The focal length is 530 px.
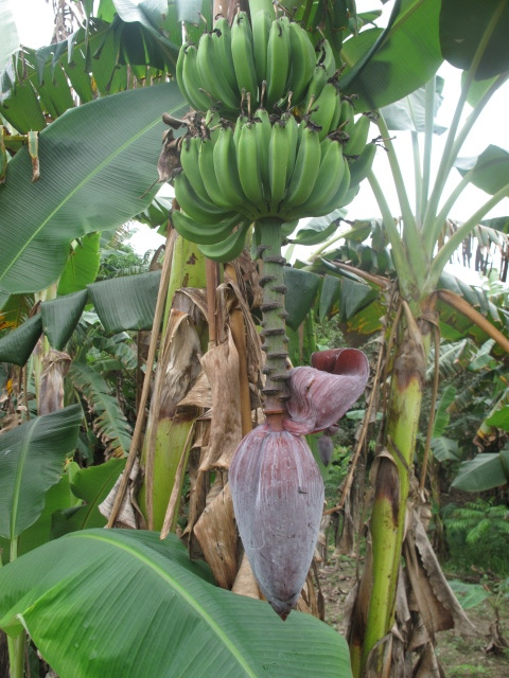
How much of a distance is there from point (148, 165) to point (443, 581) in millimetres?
1373

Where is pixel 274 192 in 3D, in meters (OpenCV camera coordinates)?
(0.03, -0.19, 0.70)

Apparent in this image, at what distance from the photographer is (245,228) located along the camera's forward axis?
0.83 meters

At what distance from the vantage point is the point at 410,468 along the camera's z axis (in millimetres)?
1447

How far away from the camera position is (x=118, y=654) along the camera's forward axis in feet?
2.43

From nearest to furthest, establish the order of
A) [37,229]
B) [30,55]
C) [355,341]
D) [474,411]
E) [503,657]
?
[37,229], [30,55], [355,341], [503,657], [474,411]

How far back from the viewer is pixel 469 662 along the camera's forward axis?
319 cm

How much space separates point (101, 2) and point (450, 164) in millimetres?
1310

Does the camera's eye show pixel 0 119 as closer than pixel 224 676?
No

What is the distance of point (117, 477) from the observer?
1.65 metres

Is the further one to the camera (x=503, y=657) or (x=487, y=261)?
(x=503, y=657)

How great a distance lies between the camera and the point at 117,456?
3.64m

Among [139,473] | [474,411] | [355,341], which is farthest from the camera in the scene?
[474,411]

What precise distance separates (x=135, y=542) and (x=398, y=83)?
3.53ft

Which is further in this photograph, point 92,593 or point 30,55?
point 30,55

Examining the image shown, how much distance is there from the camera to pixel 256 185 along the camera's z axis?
2.31 ft

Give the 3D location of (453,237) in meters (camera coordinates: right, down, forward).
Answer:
(0.59, -0.30, 1.57)

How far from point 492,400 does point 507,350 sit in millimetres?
3844

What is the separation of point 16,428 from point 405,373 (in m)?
1.21

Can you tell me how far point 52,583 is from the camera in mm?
880

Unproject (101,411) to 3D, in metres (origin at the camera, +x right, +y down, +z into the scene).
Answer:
(-1.17, 0.55, 4.07)

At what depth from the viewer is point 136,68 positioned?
1.80 metres

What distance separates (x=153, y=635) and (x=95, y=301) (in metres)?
0.93
